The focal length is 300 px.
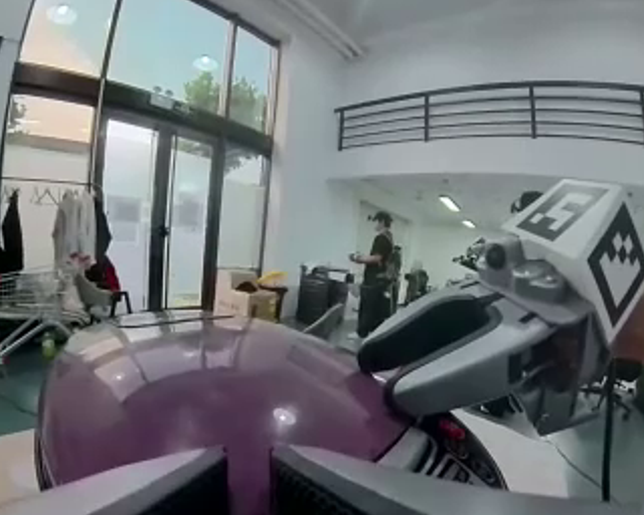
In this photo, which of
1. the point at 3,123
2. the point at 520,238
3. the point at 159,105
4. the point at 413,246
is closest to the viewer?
the point at 520,238

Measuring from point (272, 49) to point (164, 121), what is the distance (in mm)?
2524

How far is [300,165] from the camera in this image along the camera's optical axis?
4898 millimetres

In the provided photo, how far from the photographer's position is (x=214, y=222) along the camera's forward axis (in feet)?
13.08

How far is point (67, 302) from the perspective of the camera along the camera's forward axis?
1979mm

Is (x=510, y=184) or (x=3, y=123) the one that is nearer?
(x=3, y=123)

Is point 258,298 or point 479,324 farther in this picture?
point 258,298

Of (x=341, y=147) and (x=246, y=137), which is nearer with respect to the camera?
(x=246, y=137)

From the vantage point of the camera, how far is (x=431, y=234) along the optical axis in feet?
21.90

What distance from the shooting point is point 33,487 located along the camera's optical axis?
0.20m

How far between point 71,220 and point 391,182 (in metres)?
4.76

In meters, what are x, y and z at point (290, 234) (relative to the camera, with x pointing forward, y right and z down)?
(4.856, -0.486, -0.374)

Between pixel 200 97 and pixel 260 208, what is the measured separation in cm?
184.6

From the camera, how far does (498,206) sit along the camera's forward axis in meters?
5.42

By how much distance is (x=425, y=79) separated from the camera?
4649 millimetres

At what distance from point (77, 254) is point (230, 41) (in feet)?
12.38

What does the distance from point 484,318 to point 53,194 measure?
10.856ft

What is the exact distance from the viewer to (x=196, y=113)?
3549mm

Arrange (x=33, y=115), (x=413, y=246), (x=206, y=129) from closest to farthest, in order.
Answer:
(x=33, y=115), (x=206, y=129), (x=413, y=246)

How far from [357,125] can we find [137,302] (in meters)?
4.55

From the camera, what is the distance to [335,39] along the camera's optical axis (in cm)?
489.8

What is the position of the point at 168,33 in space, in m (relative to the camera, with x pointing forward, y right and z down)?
(3.142, -1.748, -2.936)

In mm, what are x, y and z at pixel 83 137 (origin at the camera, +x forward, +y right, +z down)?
(2468, -2359, -1350)
